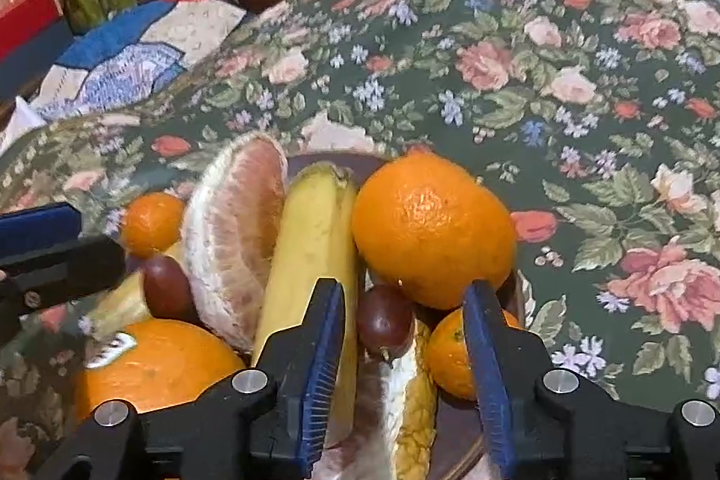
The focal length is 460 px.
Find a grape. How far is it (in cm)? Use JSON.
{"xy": [385, 326], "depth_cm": 15.2}
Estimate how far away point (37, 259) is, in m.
0.107
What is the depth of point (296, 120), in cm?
33.8
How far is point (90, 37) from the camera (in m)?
0.791
